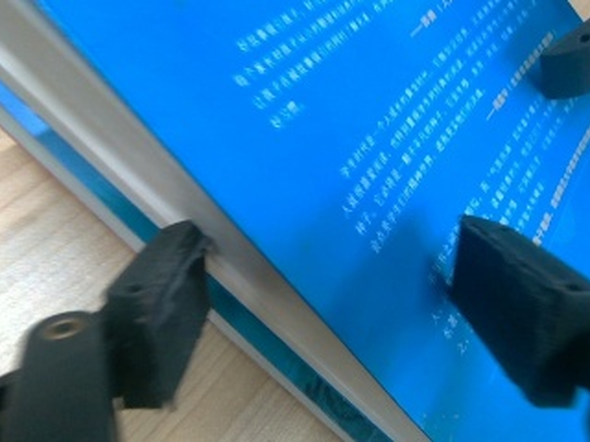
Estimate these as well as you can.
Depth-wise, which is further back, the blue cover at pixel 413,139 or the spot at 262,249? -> The blue cover at pixel 413,139
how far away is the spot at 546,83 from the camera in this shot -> 17.3 cm
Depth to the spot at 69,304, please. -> 15.9 cm
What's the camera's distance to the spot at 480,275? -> 8.7 cm
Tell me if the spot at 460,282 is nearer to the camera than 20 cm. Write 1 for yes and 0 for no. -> 1
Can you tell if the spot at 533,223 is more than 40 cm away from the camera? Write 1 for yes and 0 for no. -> 0
